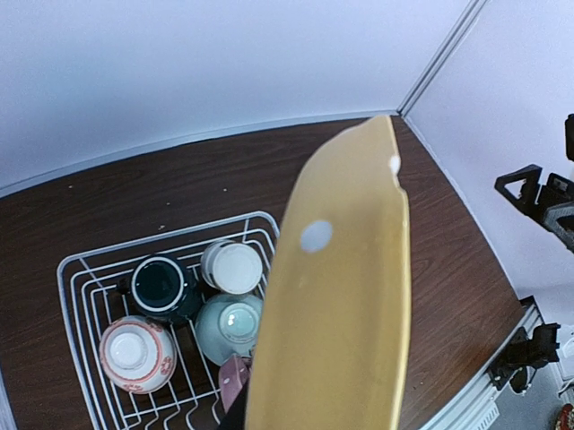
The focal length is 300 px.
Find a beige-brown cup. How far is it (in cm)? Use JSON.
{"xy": [232, 267], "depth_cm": 36.8}
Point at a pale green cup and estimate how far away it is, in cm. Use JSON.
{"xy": [230, 324], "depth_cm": 36.3}
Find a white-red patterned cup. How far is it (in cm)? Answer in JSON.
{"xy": [134, 352], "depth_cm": 31.2}
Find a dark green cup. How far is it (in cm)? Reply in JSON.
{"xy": [161, 285], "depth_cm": 34.0}
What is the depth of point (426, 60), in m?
0.725
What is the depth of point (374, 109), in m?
0.842
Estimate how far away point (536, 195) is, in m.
0.300
